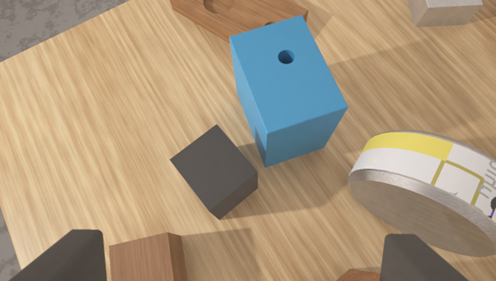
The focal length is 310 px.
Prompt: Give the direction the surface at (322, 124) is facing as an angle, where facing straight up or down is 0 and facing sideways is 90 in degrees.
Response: roughly 90 deg

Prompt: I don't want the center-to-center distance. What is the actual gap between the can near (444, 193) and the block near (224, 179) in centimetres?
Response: roughly 6cm

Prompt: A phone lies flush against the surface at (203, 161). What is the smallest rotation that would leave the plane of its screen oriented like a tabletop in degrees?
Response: roughly 0 deg

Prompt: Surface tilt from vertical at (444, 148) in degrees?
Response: roughly 68 deg

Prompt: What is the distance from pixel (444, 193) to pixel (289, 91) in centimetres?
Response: roughly 9cm

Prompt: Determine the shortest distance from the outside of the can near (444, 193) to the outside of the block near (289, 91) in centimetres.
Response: roughly 2cm

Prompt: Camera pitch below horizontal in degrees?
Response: roughly 70 deg

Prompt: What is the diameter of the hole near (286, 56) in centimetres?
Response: roughly 1cm

